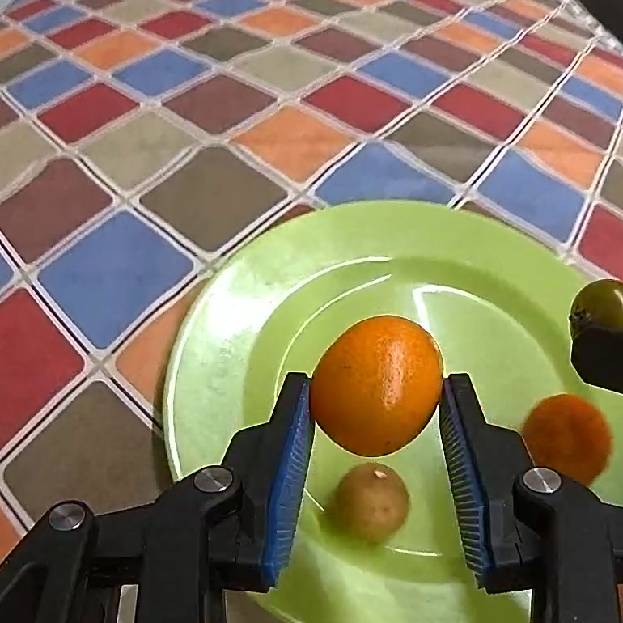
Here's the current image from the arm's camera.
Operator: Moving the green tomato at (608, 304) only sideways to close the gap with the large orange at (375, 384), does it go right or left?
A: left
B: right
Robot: A
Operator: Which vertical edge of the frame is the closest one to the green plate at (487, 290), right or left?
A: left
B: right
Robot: B
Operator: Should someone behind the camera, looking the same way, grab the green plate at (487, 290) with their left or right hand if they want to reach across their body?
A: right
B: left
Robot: B
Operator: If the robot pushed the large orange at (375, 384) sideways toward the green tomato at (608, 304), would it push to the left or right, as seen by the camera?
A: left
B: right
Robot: B
